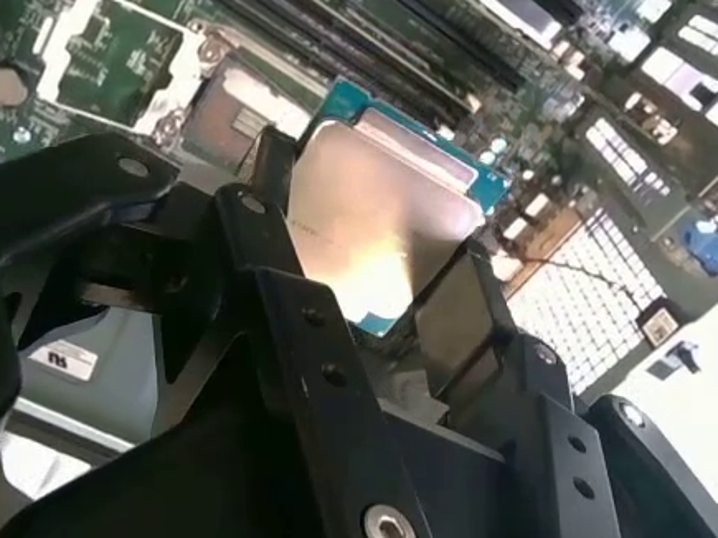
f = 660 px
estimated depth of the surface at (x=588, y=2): 308 mm
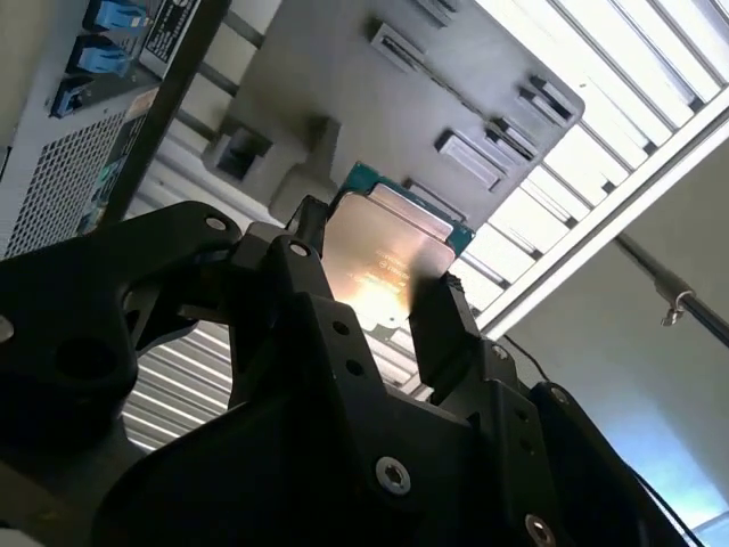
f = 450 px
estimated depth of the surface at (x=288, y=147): 345 mm
